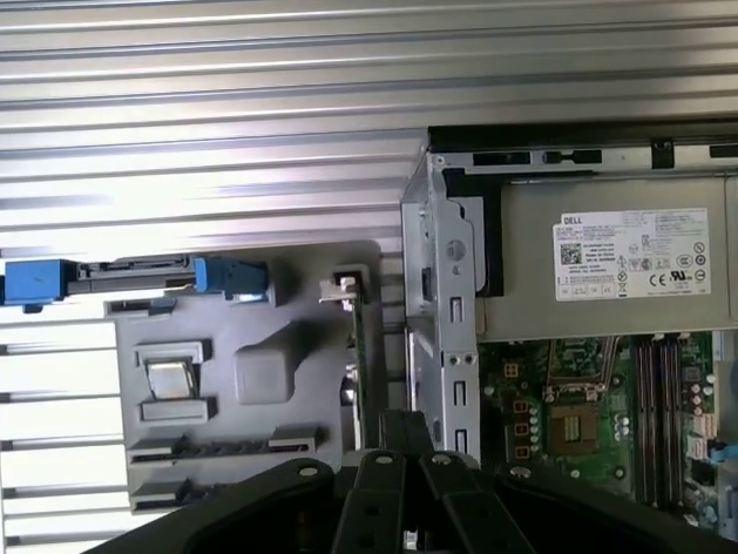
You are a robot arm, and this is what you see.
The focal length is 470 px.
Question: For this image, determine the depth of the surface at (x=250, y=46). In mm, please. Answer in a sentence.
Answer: The depth of the surface at (x=250, y=46) is 379 millimeters.

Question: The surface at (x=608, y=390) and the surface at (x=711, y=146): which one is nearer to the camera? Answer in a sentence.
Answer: Of the surface at (x=608, y=390) and the surface at (x=711, y=146), the camera is closer to the surface at (x=711, y=146).

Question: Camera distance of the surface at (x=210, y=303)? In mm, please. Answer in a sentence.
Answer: In this image, the depth of the surface at (x=210, y=303) is roughly 371 millimeters.

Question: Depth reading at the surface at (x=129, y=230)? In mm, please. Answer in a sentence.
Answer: In camera coordinates, the surface at (x=129, y=230) has a depth of 379 millimeters.

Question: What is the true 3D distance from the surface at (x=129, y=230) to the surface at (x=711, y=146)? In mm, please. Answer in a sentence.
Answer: Measured in 3D, the distance from the surface at (x=129, y=230) to the surface at (x=711, y=146) is 394 millimeters.

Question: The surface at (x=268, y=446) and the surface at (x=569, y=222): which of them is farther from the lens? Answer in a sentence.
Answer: Comparing the surface at (x=268, y=446) with the surface at (x=569, y=222), the object at greater depth is the surface at (x=268, y=446).

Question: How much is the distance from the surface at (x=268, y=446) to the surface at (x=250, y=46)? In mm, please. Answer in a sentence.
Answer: The estimated distance from the surface at (x=250, y=46) to the surface at (x=268, y=446) is 323 millimeters.

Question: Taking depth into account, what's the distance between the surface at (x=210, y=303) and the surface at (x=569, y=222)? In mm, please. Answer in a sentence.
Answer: The Euclidean distance from the surface at (x=210, y=303) to the surface at (x=569, y=222) measures 272 millimeters.

